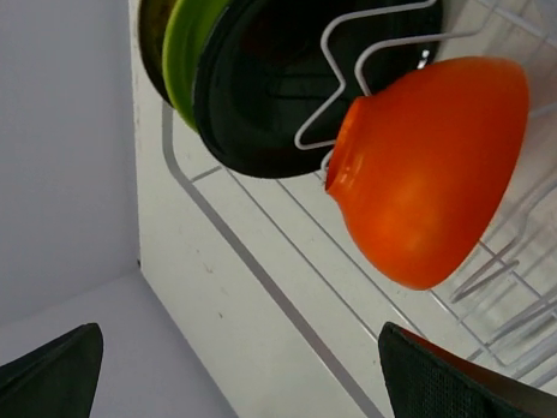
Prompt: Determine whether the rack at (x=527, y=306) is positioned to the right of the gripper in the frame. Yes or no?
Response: yes

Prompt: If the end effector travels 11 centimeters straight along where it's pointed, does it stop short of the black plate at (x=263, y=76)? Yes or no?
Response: yes

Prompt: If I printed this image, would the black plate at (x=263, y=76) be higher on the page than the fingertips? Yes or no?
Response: Yes.

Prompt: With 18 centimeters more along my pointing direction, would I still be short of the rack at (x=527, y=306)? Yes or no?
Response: no

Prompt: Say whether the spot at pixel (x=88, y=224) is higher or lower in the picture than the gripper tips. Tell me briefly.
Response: In the picture, the spot at pixel (x=88, y=224) appears higher than the gripper tips.

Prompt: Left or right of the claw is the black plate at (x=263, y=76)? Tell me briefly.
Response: My answer: right.

